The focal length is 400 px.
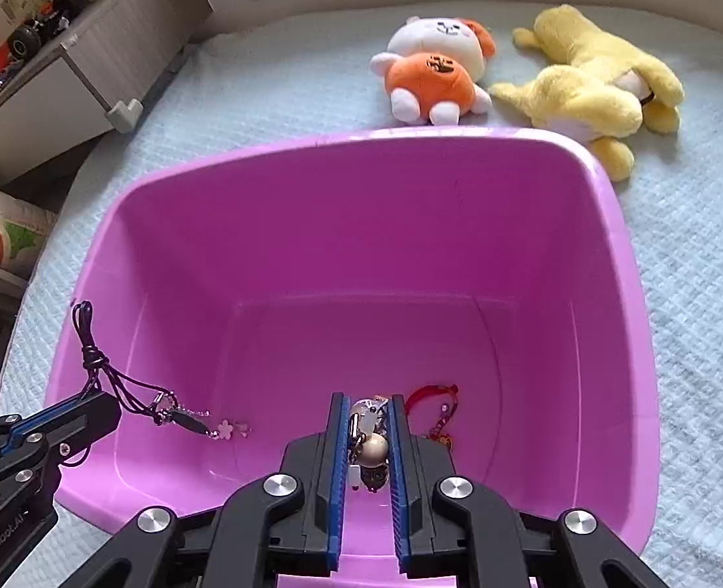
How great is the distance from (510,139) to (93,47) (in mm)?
654

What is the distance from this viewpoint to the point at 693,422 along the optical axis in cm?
26.9

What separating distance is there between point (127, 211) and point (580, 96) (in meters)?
0.457

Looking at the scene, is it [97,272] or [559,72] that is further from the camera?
[559,72]

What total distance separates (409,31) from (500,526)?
57.0cm

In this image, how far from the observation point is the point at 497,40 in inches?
21.70

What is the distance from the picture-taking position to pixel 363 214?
11.60 inches

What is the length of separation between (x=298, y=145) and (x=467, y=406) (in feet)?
0.819

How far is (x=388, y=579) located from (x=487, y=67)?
0.622m

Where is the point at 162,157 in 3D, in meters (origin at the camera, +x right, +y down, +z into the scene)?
(-0.337, -0.235, 0.598)

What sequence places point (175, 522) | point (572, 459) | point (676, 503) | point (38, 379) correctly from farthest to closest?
1. point (38, 379)
2. point (676, 503)
3. point (572, 459)
4. point (175, 522)

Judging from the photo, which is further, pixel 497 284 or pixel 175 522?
pixel 497 284

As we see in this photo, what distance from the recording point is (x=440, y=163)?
0.244 meters

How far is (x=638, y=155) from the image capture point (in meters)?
0.403

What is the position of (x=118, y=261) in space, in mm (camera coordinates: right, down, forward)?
(-195, -28, 282)

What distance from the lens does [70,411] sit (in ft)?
0.422

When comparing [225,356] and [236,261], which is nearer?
[236,261]

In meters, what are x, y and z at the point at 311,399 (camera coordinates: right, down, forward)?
(-0.047, 0.098, 0.366)

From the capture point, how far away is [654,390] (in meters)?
0.142

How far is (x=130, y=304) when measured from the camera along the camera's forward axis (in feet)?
0.960

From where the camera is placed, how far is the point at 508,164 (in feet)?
0.764

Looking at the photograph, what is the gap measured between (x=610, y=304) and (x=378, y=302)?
0.791ft

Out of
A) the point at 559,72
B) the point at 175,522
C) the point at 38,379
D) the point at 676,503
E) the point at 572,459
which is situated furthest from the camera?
the point at 38,379
